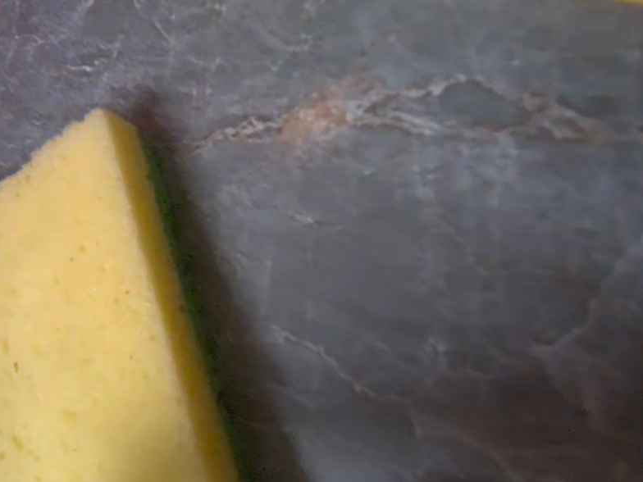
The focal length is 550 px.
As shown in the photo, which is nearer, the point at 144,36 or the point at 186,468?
the point at 186,468

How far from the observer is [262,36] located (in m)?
0.135

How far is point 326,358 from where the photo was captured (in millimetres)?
118

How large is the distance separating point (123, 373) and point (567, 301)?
0.083 m

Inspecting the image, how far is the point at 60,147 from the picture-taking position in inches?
4.81

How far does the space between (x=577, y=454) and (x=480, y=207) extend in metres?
0.043

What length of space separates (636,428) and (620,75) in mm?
57

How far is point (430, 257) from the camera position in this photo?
11.7 centimetres

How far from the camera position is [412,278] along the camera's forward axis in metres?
0.117

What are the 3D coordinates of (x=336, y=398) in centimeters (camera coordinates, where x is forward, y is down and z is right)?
(11.6, 3.0, 0.2)

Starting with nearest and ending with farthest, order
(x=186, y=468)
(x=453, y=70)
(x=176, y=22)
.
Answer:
(x=186, y=468), (x=453, y=70), (x=176, y=22)

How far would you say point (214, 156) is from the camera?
0.438ft

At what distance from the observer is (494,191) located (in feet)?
0.380

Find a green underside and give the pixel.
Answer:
(202, 343)

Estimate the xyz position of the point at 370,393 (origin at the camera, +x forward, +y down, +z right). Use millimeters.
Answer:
(115, 29, 8)

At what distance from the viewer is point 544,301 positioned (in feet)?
0.362

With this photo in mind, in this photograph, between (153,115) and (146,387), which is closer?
(146,387)

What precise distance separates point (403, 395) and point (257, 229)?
4.5 cm
